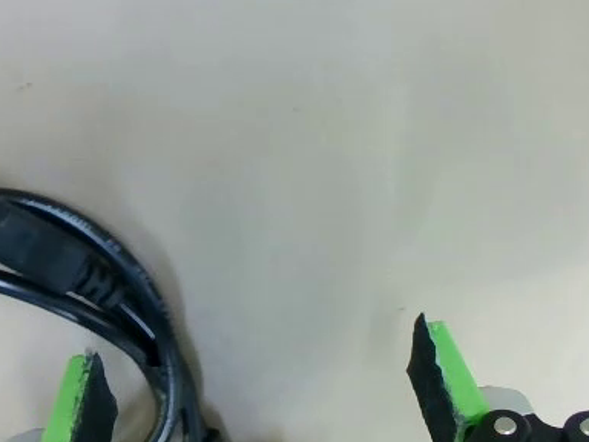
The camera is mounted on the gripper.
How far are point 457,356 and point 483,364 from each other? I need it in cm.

8.2 centimetres.

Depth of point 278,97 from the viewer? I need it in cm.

15.0 centimetres.

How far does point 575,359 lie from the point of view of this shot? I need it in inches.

8.2 inches.

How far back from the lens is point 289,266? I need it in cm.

17.1 centimetres.

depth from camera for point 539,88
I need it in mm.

159 millimetres.

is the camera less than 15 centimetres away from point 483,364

No.

